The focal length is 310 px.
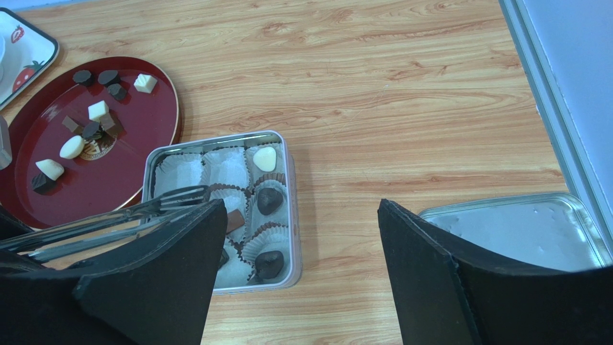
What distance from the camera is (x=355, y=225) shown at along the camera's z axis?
37.7 cm

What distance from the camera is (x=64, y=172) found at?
473mm

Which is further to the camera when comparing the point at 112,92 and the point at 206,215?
the point at 112,92

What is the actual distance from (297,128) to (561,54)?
40.6 centimetres

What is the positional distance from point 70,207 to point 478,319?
1.766ft

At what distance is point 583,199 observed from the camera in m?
0.374

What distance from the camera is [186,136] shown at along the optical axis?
18.40 inches

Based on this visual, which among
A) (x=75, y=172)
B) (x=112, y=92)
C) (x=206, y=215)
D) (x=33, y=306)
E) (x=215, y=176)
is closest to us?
(x=33, y=306)

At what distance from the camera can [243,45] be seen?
20.54 inches

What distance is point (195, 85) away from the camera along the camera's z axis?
0.504 meters

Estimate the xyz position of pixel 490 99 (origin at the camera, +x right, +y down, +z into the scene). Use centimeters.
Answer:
(25.4, -9.7, 41.5)

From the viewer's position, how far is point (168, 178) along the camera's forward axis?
1.350ft

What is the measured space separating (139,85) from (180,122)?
109 millimetres

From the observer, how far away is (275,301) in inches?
14.09

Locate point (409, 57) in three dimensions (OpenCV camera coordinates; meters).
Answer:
(0.161, -0.170, 0.461)

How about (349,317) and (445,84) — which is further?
(445,84)

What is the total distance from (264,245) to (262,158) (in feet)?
0.368
